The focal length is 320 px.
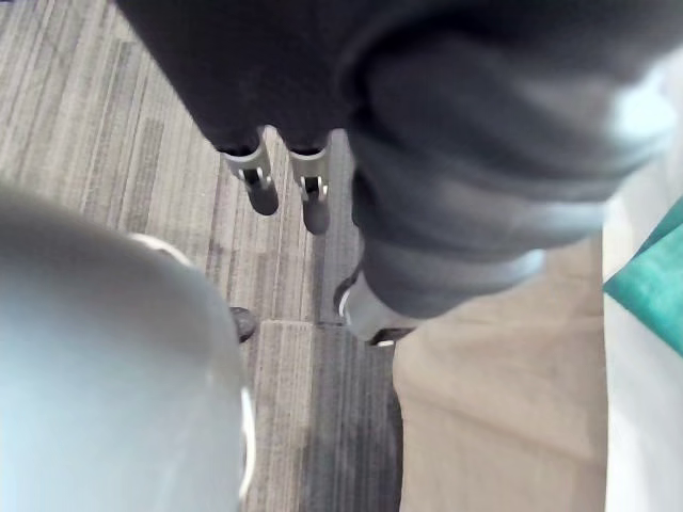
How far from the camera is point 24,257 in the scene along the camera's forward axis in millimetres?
43

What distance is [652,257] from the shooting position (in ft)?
0.572

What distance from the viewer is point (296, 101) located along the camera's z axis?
3.04 inches

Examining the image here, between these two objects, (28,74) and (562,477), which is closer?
(562,477)

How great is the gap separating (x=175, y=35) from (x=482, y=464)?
367mm

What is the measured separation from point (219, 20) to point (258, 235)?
1.733 ft

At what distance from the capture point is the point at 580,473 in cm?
22.9

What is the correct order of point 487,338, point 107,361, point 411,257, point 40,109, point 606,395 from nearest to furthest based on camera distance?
point 107,361
point 411,257
point 606,395
point 487,338
point 40,109

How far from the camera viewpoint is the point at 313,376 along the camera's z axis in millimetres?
558

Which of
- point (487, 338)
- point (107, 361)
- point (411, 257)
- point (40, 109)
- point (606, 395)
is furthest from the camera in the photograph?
point (40, 109)

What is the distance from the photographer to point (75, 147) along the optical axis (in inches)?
19.09

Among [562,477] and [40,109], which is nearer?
[562,477]

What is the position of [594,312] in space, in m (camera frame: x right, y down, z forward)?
(0.176, 0.033, 0.233)

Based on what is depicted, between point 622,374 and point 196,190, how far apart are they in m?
0.586

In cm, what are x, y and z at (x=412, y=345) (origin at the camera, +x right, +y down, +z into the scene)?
(7.7, 9.9, 40.8)

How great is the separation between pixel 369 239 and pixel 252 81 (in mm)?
45

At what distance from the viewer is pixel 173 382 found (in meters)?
0.049

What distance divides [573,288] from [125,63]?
0.718 meters

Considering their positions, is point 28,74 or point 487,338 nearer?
point 487,338

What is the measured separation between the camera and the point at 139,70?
1.775 feet

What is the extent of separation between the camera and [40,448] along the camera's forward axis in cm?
4.9

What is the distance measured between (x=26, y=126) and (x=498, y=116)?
0.682 meters

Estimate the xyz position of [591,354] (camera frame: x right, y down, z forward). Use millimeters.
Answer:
(172, 63, 232)
